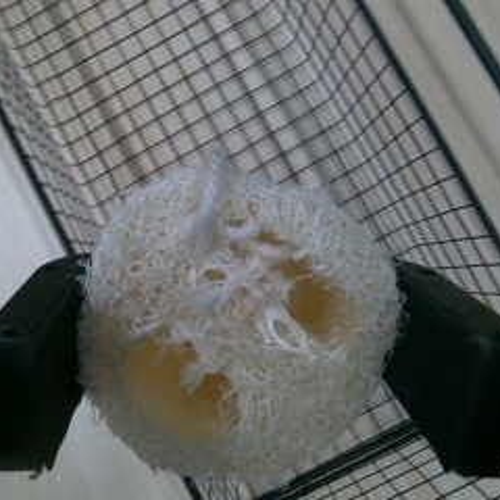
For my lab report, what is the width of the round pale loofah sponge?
5.1 centimetres.
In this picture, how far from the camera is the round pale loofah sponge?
7.0 centimetres.
